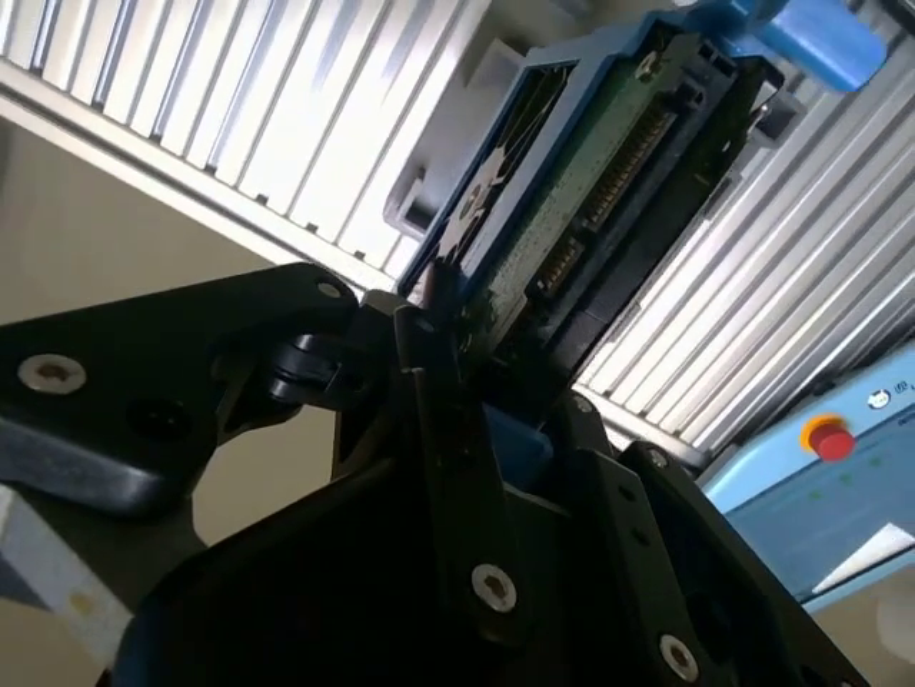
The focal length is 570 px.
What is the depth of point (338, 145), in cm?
40.2
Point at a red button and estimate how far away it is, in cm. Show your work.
Location: (831, 440)
Edges: (832, 424), (832, 460)
Apparent span = 460 - 424 = 36 px
Physical span ≈ 2.8 cm
Distance from the camera = focal length × physical span / apparent span = 570 × 2.8 / 36 = 44.3 cm
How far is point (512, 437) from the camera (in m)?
0.116
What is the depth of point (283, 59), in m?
0.378
